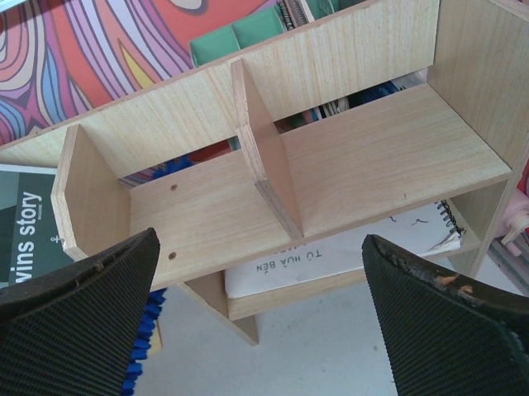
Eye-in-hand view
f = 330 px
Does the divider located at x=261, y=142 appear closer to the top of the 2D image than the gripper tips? Yes.
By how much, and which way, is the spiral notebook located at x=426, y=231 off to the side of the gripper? Right 18.8 cm.
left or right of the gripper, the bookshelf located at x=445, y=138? Right.
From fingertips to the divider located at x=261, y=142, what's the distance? 12.2 cm.
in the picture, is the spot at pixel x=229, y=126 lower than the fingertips No.
